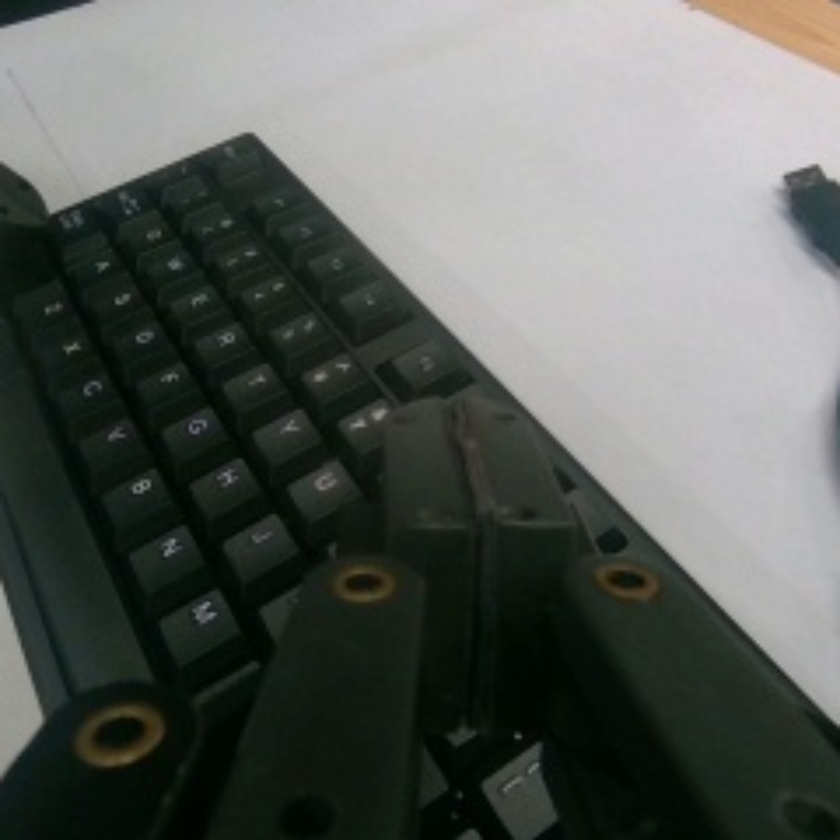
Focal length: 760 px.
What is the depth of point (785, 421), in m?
0.208
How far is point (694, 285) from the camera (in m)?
0.243
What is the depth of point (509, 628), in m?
0.078
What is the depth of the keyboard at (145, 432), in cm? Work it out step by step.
Real size ≈ 13.8 cm
Edge pixels: (0, 578), (349, 229)
Apparent size = √((349 - 0)² + (578 - 229)²) = 494 px
Distance = focal length × real size / apparent size = 760 × 13.8 / 494 = 21.2 cm
